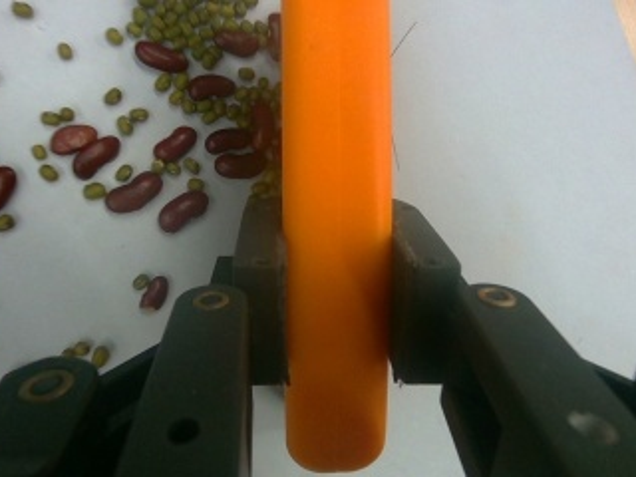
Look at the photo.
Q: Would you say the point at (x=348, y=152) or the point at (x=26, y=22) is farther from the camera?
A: The point at (x=26, y=22)
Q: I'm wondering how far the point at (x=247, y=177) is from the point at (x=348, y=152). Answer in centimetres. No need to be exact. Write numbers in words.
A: Eight centimetres
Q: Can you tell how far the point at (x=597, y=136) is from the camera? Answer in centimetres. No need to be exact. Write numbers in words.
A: Twenty-three centimetres
